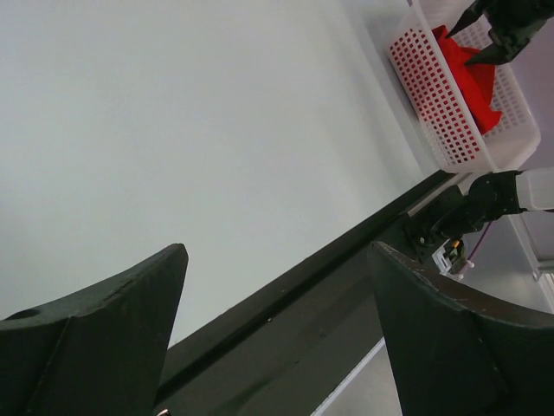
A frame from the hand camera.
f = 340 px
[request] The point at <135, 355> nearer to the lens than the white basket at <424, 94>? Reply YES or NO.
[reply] YES
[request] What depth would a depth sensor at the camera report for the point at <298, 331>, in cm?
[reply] 39.8 centimeters
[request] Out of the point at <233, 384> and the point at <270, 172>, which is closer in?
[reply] the point at <233, 384>
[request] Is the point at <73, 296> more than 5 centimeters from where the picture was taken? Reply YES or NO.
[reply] YES
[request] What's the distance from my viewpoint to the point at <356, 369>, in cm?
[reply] 43.0 centimeters
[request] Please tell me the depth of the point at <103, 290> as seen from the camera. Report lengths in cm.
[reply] 9.2 centimeters
